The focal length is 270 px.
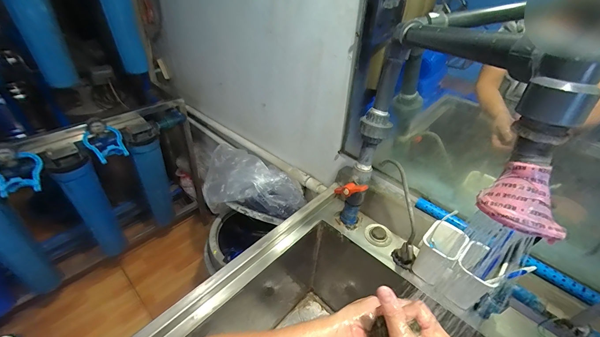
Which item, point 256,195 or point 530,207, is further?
point 256,195

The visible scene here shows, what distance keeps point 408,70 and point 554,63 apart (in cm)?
43.7

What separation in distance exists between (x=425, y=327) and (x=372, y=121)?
1.324 feet

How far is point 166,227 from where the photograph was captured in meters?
1.716

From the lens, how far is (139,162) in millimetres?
1165

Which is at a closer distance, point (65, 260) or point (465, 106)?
point (465, 106)

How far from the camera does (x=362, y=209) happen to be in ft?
2.502

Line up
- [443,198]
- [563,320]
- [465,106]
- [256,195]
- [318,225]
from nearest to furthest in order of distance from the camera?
[563,320]
[443,198]
[318,225]
[256,195]
[465,106]

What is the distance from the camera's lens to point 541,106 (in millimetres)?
221

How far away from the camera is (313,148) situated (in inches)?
37.00

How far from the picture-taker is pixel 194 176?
1626mm

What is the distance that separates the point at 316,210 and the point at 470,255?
0.367m

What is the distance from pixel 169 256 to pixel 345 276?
1.182 metres

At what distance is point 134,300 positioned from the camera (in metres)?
1.496

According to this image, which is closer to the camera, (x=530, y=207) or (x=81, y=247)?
(x=530, y=207)

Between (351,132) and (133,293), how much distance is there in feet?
4.970

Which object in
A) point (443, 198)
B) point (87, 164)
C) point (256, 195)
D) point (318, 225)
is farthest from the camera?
point (87, 164)

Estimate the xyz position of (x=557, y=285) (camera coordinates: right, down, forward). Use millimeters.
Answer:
(507, 229, 537)

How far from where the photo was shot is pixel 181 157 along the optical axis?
1.573 metres

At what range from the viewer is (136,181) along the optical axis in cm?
148.9

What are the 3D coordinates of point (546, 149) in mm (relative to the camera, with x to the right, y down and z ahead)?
(210, -16, 233)

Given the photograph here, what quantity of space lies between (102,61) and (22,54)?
0.288 meters

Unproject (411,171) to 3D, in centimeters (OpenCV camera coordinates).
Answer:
(29.2, 0.9, 71.6)
